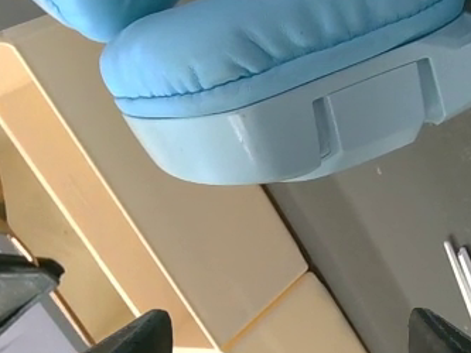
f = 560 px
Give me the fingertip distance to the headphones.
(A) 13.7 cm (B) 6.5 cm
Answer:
(B)
